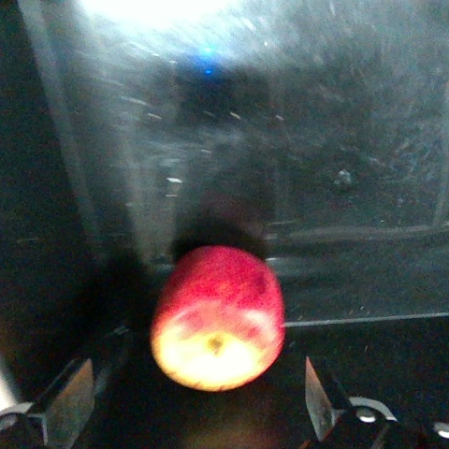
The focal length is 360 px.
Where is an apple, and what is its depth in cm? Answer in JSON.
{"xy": [218, 318], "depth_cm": 17.7}
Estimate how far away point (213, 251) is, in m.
0.21
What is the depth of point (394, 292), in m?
0.25
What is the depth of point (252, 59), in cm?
17.4
